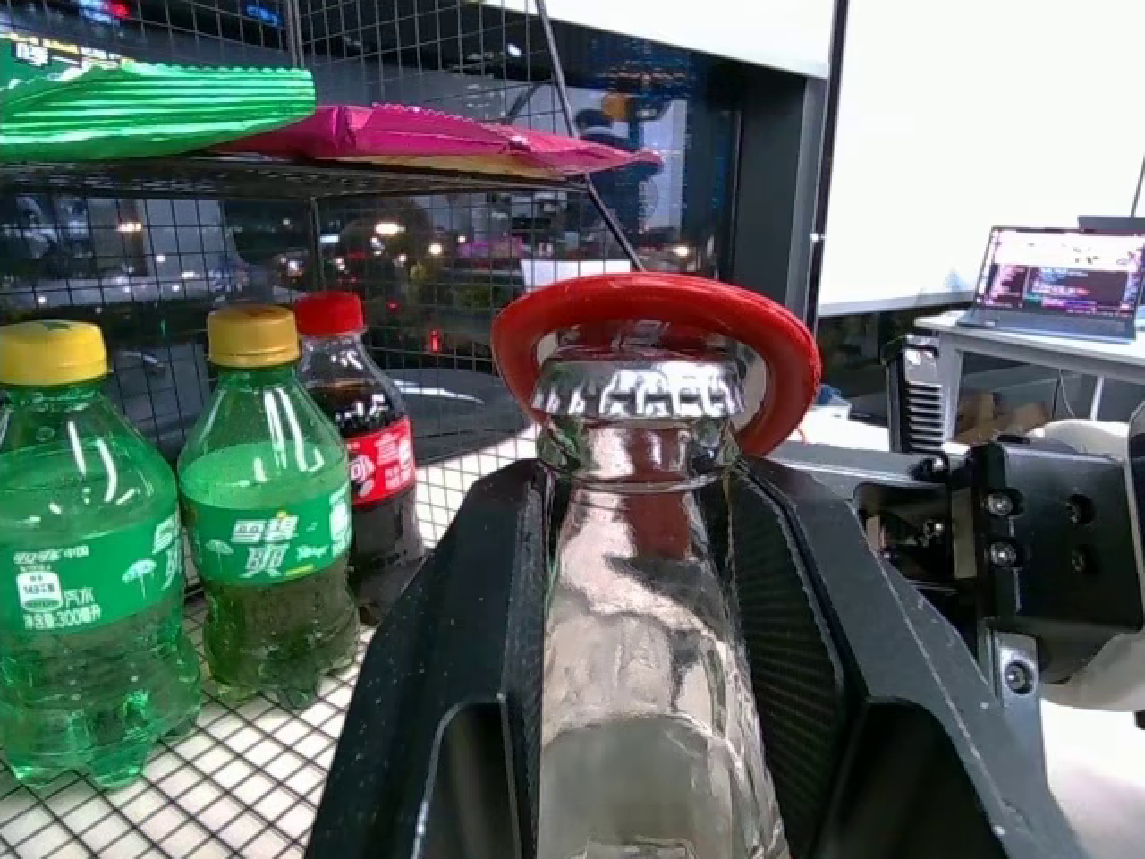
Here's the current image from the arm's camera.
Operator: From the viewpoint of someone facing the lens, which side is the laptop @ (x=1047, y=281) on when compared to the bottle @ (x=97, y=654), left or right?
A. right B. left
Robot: B.
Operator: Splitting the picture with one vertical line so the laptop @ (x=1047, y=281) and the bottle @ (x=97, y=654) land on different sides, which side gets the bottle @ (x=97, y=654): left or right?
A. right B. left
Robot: B.
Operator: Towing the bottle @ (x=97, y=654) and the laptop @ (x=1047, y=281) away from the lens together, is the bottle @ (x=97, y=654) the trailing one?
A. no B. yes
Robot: B.
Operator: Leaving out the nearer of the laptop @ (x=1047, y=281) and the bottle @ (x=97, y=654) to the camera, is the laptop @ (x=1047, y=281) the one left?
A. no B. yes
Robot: B.
